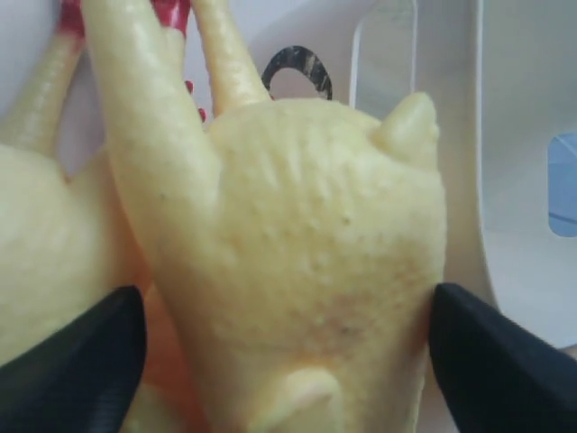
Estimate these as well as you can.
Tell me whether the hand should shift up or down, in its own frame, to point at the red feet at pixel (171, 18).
Up.
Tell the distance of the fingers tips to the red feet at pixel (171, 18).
Roughly 10.8 cm.
